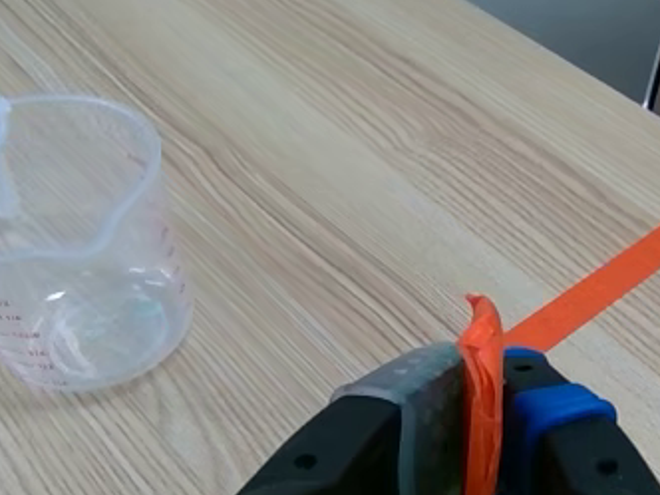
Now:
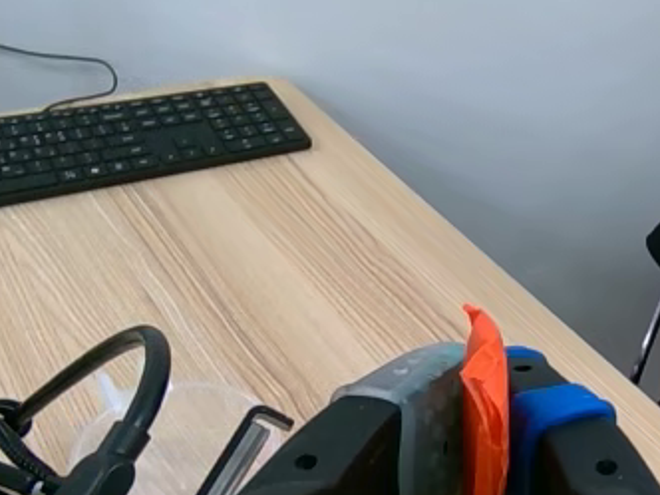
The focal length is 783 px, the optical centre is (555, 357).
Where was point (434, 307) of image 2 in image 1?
[380, 43]
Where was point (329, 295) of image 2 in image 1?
[246, 42]
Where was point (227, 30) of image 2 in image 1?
out of view
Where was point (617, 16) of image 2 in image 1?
out of view
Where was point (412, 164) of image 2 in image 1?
out of view
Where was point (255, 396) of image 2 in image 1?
[162, 158]
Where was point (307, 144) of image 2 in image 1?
out of view
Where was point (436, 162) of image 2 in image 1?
out of view
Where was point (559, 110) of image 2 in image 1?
out of view
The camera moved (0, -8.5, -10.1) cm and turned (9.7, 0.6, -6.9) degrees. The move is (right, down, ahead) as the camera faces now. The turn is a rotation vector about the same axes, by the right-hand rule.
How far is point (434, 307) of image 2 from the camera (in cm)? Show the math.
Match in image 1: (380, 43)
Lens distortion: small
Corrected for the turn = (380, 43) rotated by (-9.7, -0.6, 6.9) degrees = (410, 170)
Shift in y = 170 - 307 = -137 px
Pixels from centre = 170 - 357 = -187 px
Depth = (focal length * move down - pixels from centre * move ahead) / shift = (783 * (-8.5) - (-187) * (-10.1)) / (-137) = (-6655.5 - 1888.7) / (-137) = -8544.2 / (-137) = 62.4 cm
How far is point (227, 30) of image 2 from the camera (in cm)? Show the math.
Match in image 1: out of view, so can't triangulate
Estimated depth ~ 81.3 cm
